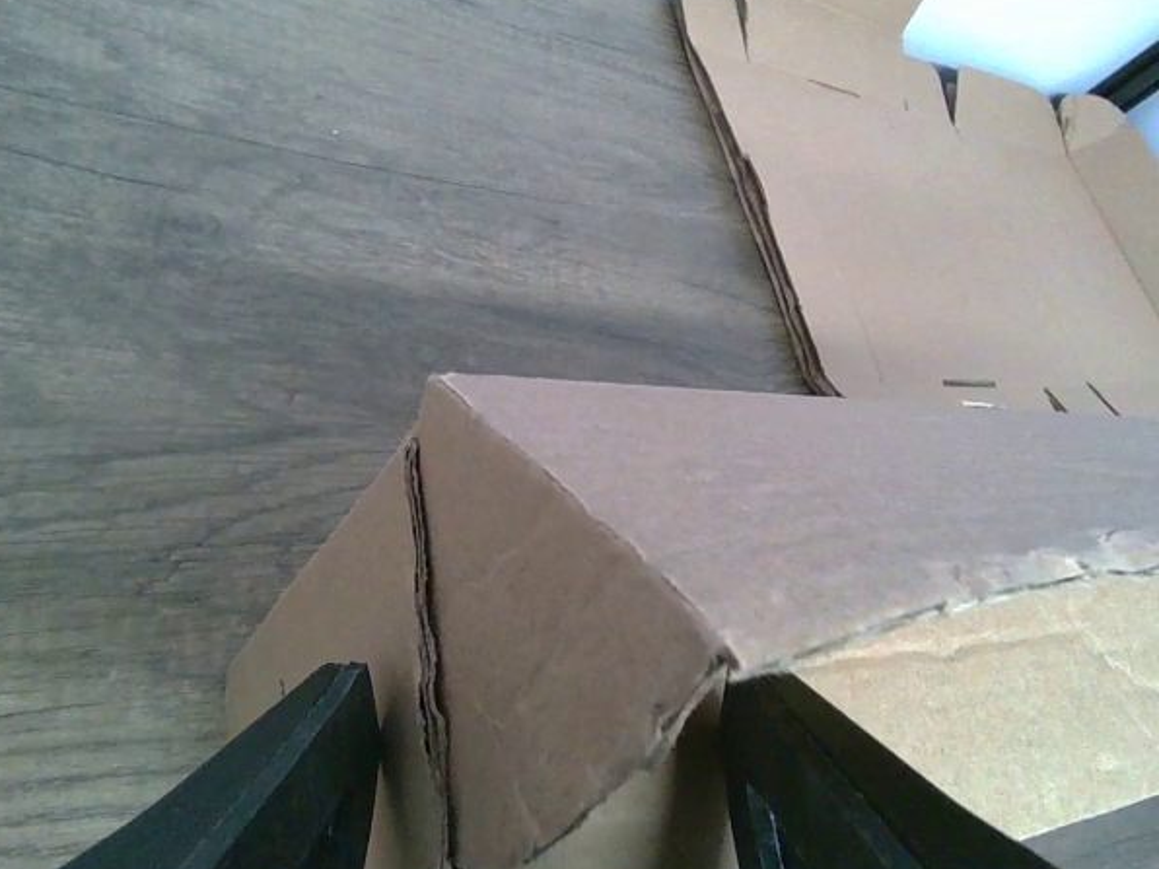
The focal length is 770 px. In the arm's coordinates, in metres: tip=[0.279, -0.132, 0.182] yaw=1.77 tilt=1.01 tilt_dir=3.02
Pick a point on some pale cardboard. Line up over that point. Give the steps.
Pale cardboard: at (621, 617)
Going straight down, the gripper lands at: (295, 783)
Gap right in the picture ≈ -0.009 m, ignoring height (the point only appears right of the landing spot because of the viewpoint)
Gap up in the picture ≈ 0.003 m
Picture right, in the arm's axes = (cos(yaw), sin(yaw)) = (cos(1.77), sin(1.77)) = (-0.198, 0.980)
Picture up, in the arm's axes = (-sin(yaw), cos(yaw)) = (-0.980, -0.198)
Move = gap right × picture right + gap up × picture up = -0.009 × (-0.198, 0.980) + 0.003 × (-0.980, -0.198) = (-0.001, -0.009) m
Goal = tip + move = (0.279, -0.132) + (-0.001, -0.009) = (0.278, -0.141) m
Distance to move = √((-0.001)² + (-0.009)²) = 0.009 m
Lined up to begin with (within 0.02 m)? 0.009 < 0.02, so yes
